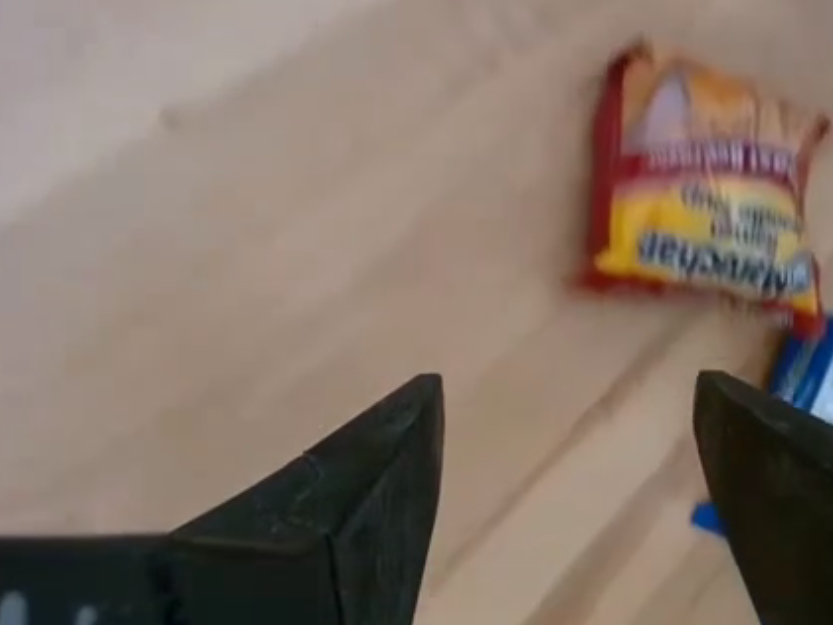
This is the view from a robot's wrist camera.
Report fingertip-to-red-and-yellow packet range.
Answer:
0.18 meters
